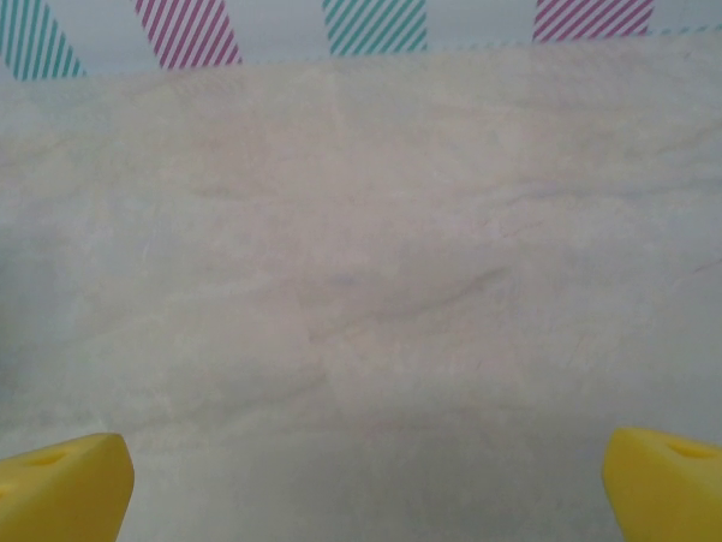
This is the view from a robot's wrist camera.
What distance separates point x=294, y=248 from the camera? 25.2cm
Is the distance from the camera to point x=342, y=526 smaller than the distance from the camera to point x=627, y=506? Write 1 for yes and 0 for no. 0
Guess how far point x=324, y=65 is from the lens. 40.0cm
is point x=362, y=375 closer than 50cm to the camera
Write 1 for yes and 0 for no. 1
How much is the distance from point x=324, y=65 to point x=273, y=297? 25.2cm
what depth is point x=273, y=297 at 23.0cm
What distance is point x=33, y=421 from the camera at? 20.0cm
If you measured straight from point x=362, y=375 to point x=33, y=421 with a ruler, what would you get? 14.4cm
